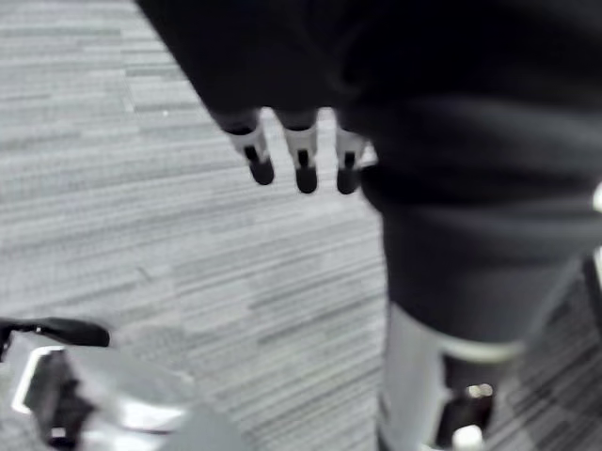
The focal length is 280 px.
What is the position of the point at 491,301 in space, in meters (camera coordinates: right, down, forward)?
(0.042, 0.016, 0.066)

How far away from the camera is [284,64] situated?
69mm

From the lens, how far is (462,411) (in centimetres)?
8.2

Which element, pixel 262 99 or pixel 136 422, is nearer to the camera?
pixel 262 99

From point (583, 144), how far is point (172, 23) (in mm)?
88

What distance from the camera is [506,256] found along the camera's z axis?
0.198ft

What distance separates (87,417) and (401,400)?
0.285 m

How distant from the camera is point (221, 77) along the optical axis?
0.077 meters

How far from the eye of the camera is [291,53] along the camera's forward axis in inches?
2.63

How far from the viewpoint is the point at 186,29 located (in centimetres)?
6.6

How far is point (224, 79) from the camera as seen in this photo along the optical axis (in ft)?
0.253

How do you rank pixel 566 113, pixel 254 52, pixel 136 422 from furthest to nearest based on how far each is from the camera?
pixel 136 422
pixel 254 52
pixel 566 113

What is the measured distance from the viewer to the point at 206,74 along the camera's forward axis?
77 millimetres

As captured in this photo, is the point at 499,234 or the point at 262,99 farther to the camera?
the point at 262,99

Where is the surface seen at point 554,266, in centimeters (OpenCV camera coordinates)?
(5.3, 0.7, 6.1)

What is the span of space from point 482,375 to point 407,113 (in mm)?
71

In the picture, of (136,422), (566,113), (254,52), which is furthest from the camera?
(136,422)

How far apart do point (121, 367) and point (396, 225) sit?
0.327 m

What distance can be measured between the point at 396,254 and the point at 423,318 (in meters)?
0.019

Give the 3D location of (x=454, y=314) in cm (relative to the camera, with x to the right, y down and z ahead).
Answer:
(3.6, 2.0, 7.0)

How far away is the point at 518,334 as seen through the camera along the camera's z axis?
74 millimetres

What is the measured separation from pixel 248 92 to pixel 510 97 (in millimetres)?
62
